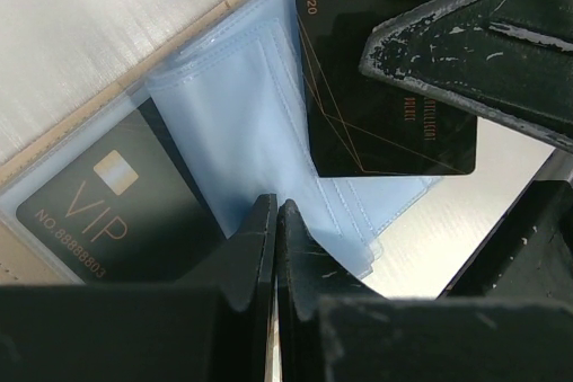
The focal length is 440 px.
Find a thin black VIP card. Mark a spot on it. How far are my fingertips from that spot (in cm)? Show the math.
Where the fingertips would meet: at (274, 210), depth ≈ 14.9 cm
Thin black VIP card: at (124, 215), depth ≈ 12.6 cm
Forward = object depth − fingertip depth = 12.6 − 14.9 = -2.3 cm
Right of the fingertips ≈ -4.3 cm
Down from the fingertips ≈ -0.1 cm
Total distance = √(forward² + right² + down²) = √((-2.3)² + (-4.3)² + (-0.1)²) = 4.9 cm
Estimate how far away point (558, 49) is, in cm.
11.4
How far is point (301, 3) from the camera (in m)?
0.135
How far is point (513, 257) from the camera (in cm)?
22.3
